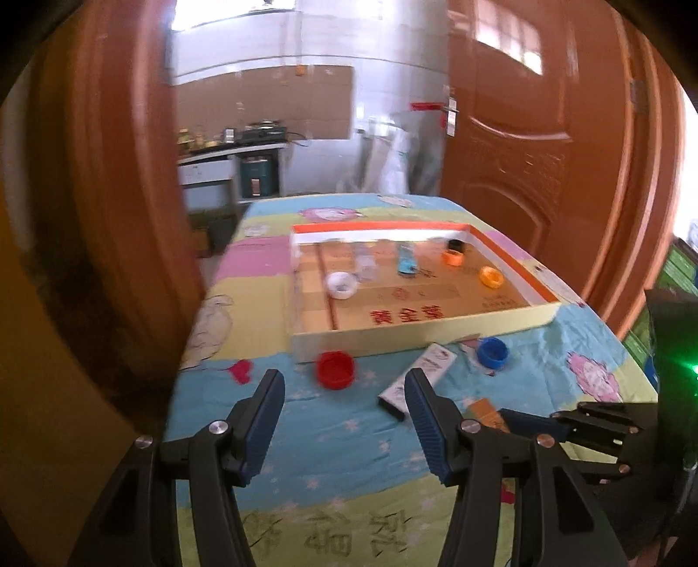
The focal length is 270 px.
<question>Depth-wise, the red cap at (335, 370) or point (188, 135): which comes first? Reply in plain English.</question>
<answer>In the depth comparison of the red cap at (335, 370) and point (188, 135), the closer one is the red cap at (335, 370).</answer>
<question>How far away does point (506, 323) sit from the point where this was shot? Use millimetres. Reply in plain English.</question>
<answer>Measured from the camera, point (506, 323) is 234 mm away.</answer>
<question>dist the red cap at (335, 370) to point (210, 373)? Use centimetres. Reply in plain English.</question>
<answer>The distance separating the red cap at (335, 370) and point (210, 373) is roughly 10.4 cm.</answer>
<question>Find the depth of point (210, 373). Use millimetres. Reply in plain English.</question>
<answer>The estimated depth of point (210, 373) from the camera is 195 mm.</answer>
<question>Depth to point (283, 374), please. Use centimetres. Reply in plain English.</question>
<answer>The range from the camera to point (283, 374) is 20.1 cm.</answer>
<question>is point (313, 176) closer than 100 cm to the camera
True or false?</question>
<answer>False.</answer>
